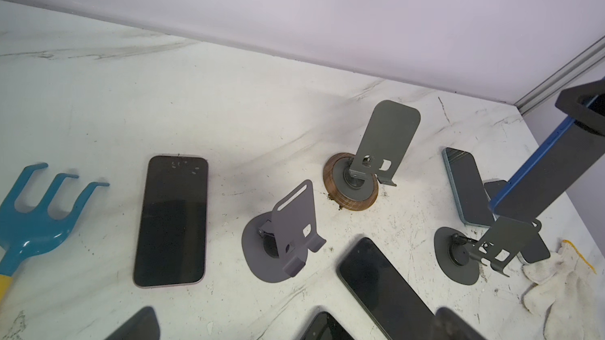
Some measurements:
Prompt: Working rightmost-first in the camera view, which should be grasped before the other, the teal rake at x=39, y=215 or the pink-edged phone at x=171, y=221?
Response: the pink-edged phone

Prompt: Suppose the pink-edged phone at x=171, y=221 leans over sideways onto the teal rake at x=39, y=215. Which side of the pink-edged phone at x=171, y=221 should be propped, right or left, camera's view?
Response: left

